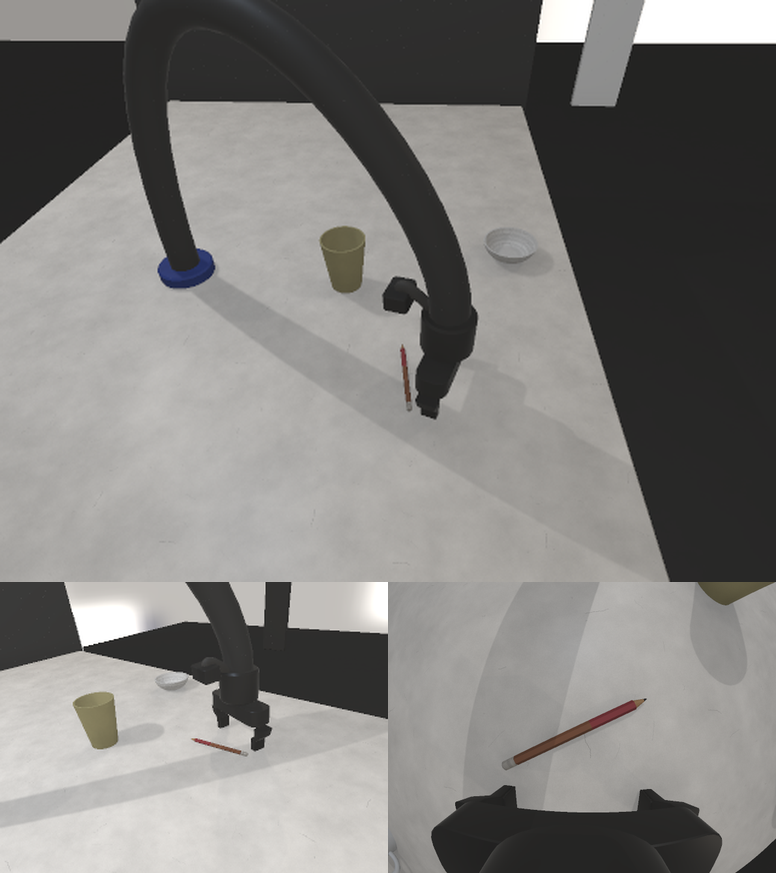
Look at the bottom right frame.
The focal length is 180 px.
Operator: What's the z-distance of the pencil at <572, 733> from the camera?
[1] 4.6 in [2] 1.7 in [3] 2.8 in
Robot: 1
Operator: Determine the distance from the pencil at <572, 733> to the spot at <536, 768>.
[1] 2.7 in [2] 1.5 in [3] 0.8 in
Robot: 2
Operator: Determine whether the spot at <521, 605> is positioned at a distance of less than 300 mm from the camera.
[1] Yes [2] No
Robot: 1
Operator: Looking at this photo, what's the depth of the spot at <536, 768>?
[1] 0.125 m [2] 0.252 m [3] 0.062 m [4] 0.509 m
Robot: 1
